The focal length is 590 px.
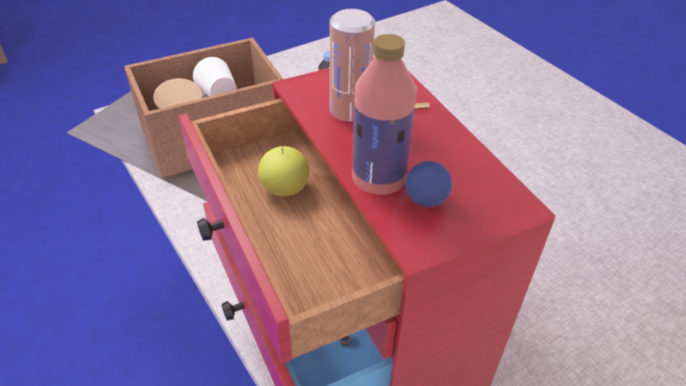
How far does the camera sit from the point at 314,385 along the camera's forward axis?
0.77 meters

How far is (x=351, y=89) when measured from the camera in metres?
0.73

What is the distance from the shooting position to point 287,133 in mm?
876

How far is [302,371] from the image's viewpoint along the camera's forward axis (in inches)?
30.75

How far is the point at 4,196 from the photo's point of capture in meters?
2.47

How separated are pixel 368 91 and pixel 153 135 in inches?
29.95

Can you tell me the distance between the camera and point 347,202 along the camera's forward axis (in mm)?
774

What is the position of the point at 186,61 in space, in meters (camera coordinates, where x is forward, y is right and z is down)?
(1.363, -0.360, -0.303)

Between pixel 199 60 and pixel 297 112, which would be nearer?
pixel 297 112

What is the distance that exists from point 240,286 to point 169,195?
1.791ft

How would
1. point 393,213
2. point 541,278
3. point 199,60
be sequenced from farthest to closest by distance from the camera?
point 199,60 → point 541,278 → point 393,213

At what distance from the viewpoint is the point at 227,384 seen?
1.87 meters

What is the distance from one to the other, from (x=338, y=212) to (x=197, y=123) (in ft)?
0.74

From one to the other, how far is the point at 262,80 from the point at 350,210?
740 mm

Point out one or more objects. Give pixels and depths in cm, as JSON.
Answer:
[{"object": "ball", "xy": [428, 183], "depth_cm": 62.1}, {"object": "cup", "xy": [213, 77], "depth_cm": 130.3}, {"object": "can", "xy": [348, 58], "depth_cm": 69.6}, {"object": "bottle", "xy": [384, 119], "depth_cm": 59.6}]

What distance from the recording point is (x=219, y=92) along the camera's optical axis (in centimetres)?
131.2

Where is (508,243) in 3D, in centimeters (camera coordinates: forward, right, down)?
(63.6, 17.9, 5.5)

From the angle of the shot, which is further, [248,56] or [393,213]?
[248,56]
